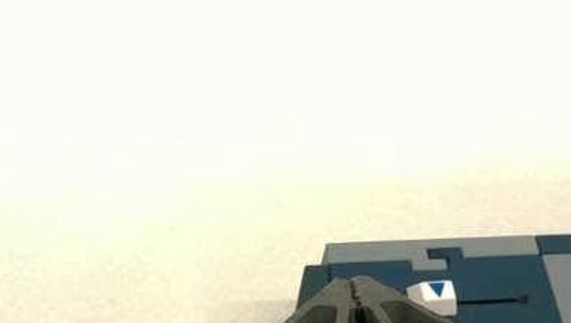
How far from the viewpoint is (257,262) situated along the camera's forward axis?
38.1 cm

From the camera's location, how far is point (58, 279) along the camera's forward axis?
36.8 centimetres

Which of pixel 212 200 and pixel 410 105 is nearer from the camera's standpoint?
pixel 212 200

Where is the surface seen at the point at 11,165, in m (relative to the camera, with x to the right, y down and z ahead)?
(-0.172, 0.003, 0.410)

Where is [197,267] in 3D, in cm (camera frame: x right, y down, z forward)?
(-5.1, 6.3, 37.7)

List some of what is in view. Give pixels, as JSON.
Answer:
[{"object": "white slider cap", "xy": [435, 297]}]

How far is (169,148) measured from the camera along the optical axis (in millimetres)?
424

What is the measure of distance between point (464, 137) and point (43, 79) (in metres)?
0.294

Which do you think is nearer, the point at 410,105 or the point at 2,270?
the point at 2,270

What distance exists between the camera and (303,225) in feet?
1.303

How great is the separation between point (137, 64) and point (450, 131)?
226 mm

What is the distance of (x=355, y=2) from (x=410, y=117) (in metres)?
0.121

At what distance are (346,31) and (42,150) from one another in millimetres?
237

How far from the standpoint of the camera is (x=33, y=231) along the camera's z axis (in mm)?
384

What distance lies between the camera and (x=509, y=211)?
1.354 ft

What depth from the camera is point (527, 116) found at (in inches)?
18.16

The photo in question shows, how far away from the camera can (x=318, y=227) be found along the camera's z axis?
0.397m
